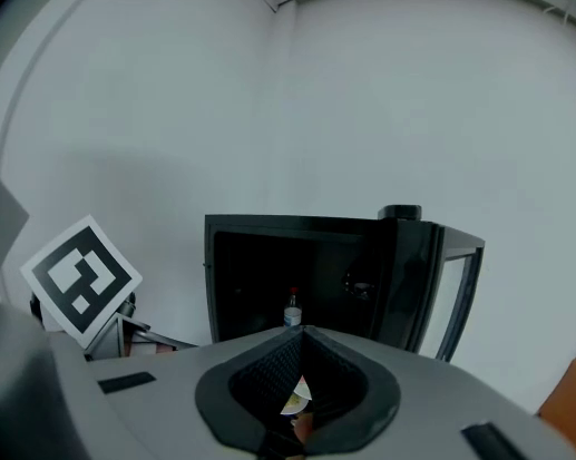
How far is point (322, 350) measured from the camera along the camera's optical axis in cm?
7.6

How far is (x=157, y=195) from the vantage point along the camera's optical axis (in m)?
0.495

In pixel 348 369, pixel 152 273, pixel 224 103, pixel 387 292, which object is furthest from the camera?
pixel 224 103

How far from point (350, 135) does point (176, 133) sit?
2.100 feet

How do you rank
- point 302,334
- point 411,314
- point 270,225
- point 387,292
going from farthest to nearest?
1. point 270,225
2. point 387,292
3. point 411,314
4. point 302,334

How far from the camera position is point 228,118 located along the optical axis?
26.65 inches

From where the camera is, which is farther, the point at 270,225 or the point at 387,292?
the point at 270,225

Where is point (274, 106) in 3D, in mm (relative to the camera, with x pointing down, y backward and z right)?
(-622, -756, -77)

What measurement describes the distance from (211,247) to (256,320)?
0.266 metres

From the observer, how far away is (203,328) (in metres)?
0.641

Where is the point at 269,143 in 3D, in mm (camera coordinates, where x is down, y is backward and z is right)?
(-413, -763, -94)

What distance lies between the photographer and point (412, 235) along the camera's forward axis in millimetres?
129

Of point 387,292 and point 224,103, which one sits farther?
point 224,103

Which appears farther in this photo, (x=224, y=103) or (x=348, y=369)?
(x=224, y=103)

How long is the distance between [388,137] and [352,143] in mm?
135

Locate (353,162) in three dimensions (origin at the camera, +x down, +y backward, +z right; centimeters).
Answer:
(-26.0, -58.4, 24.2)

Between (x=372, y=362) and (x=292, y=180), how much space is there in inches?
27.61

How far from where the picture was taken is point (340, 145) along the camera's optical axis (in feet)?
1.995

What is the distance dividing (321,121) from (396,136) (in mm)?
307

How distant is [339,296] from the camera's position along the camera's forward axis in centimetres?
51.0

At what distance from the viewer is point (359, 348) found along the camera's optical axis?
0.220 feet

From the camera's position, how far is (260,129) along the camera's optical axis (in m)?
0.791

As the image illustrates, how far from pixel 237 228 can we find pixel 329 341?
0.256 metres
